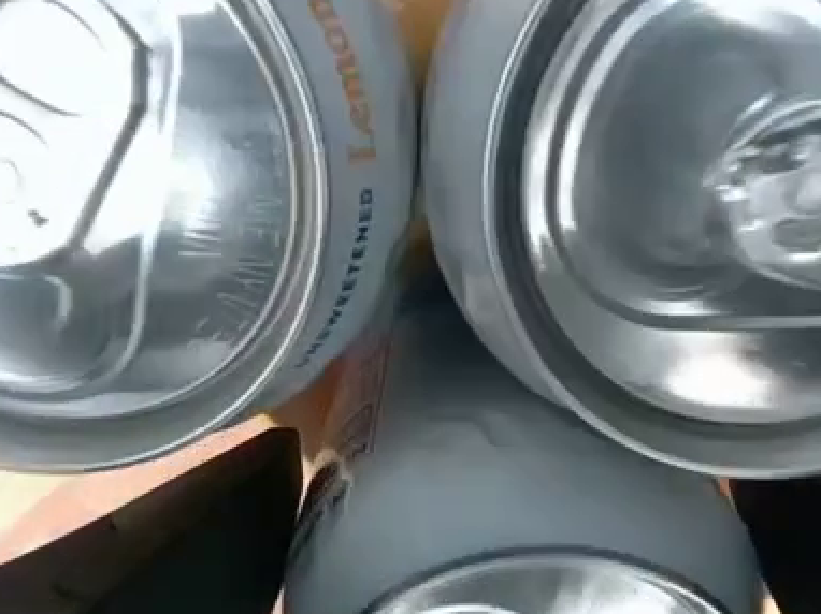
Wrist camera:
Input: In Hebrew reading order, which of the silver soda can at pixel (521, 576) or the silver-topped soda can at pixel (97, 125) would be read first?
Output: The silver soda can
Input: If pixels are streamed from the bottom row upward, does the silver-topped soda can at pixel (97, 125) arrive before the silver soda can at pixel (521, 576)?
Output: No
Input: Is this statement true or false: the silver-topped soda can at pixel (97, 125) is not to the left of the silver soda can at pixel (521, 576)?
Output: False
